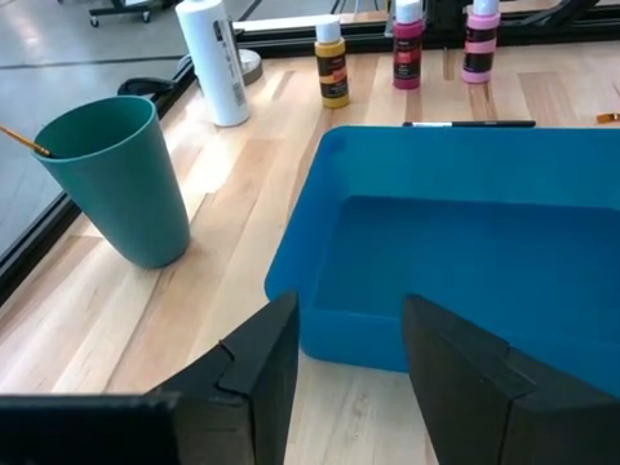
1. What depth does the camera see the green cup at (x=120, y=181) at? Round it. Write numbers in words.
twenty-nine centimetres
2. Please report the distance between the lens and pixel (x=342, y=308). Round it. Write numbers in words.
thirty centimetres
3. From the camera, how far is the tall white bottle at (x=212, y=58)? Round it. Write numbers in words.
forty-five centimetres
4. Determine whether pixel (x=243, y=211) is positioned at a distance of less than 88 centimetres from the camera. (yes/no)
yes
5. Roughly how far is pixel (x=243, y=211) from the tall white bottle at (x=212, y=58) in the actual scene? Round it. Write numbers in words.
eighteen centimetres
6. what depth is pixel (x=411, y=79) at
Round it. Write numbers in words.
fifty-one centimetres
